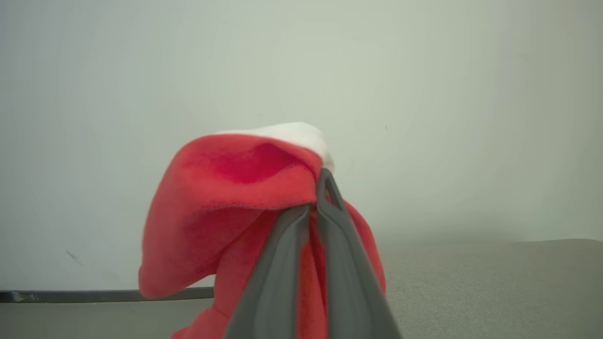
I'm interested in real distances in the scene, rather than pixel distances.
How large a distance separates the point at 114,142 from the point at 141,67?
0.662 ft

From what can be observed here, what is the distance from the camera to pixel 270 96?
0.550 metres

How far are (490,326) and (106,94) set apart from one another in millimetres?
822

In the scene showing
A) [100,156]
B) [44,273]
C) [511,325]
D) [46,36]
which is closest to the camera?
[511,325]

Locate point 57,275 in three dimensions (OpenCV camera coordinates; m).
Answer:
(-0.773, 0.345, 0.698)

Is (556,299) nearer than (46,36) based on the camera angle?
Yes

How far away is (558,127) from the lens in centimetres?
65.4

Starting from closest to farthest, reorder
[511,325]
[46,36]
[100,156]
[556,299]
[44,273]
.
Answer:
[511,325], [556,299], [46,36], [100,156], [44,273]

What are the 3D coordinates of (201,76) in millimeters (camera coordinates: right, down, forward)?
(-223, -204, 519)

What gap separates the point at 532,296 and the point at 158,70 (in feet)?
2.670

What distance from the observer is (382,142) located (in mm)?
623

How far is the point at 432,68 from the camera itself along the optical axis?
1.803ft

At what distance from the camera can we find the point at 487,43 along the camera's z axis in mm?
537

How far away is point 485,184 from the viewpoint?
2.350 feet

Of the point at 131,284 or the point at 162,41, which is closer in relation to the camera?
the point at 162,41

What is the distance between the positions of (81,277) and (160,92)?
2.241 feet

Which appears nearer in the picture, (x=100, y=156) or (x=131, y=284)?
(x=100, y=156)

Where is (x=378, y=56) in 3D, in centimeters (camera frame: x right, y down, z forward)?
(17.8, -25.5, 52.9)

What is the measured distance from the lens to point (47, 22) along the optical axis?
1.464 feet

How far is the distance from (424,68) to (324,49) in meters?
0.245

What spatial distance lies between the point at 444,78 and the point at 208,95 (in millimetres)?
568

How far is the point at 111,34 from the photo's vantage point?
0.469 meters

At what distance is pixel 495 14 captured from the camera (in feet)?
1.670
